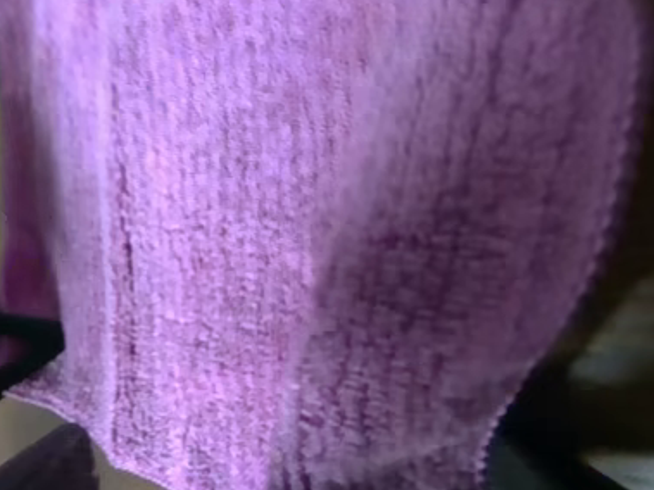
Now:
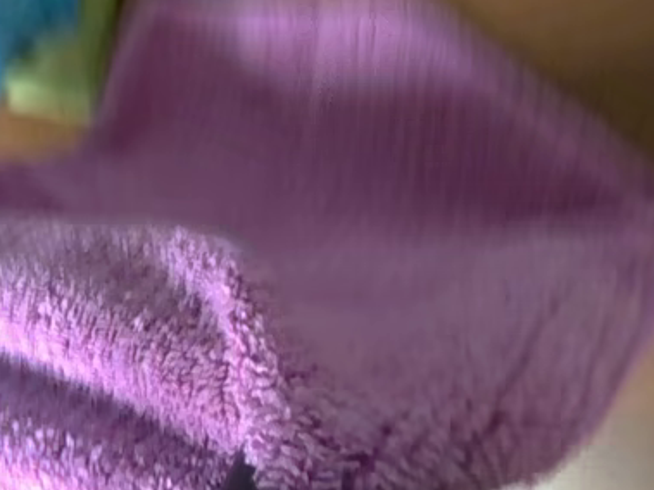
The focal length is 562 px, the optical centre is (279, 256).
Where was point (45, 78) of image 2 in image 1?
out of view
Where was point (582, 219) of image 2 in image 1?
out of view
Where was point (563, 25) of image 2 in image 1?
out of view
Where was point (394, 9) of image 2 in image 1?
out of view
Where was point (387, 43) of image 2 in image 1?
out of view
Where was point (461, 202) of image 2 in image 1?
out of view
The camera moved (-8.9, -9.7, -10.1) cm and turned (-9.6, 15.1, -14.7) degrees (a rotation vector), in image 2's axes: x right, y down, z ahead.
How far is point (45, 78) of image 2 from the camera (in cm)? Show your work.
In image 1: out of view, so can't triangulate
Estimated depth: about 34.3 cm
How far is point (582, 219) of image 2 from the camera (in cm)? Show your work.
In image 1: out of view, so can't triangulate
Estimated depth: about 18.7 cm
